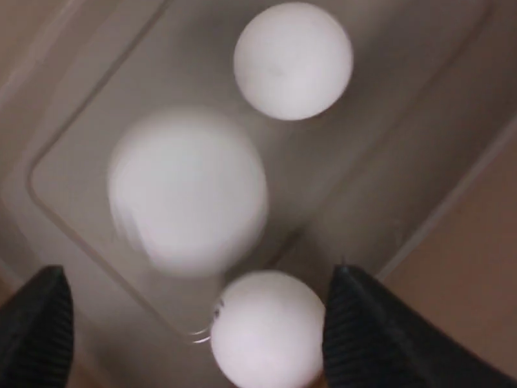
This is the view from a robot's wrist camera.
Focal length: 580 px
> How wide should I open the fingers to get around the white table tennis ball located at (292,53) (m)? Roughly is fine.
0.04 m
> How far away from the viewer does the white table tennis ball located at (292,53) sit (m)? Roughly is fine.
0.19 m
